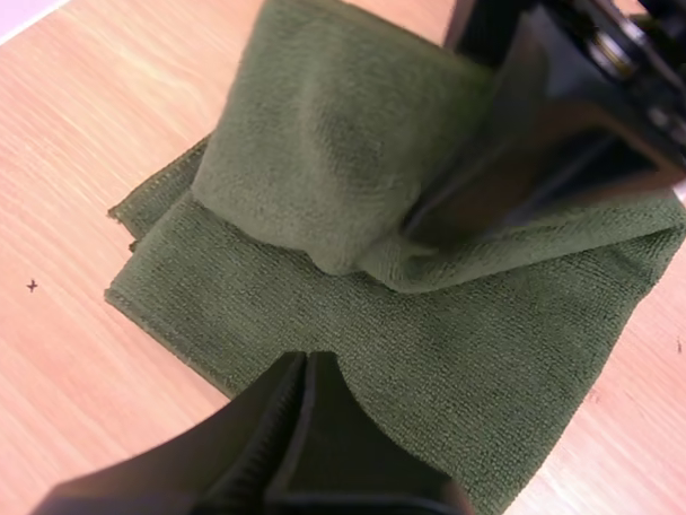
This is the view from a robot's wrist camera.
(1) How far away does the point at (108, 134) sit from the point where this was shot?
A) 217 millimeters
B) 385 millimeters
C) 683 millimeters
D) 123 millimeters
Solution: A) 217 millimeters
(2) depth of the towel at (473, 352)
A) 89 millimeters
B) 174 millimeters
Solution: B) 174 millimeters
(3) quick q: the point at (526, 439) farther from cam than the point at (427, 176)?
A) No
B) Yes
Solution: B) Yes
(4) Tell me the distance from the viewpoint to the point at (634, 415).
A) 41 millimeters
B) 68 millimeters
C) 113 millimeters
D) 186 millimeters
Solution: D) 186 millimeters
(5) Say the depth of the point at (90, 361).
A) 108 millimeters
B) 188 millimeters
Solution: B) 188 millimeters
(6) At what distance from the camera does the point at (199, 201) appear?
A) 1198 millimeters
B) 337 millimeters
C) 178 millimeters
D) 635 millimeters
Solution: C) 178 millimeters
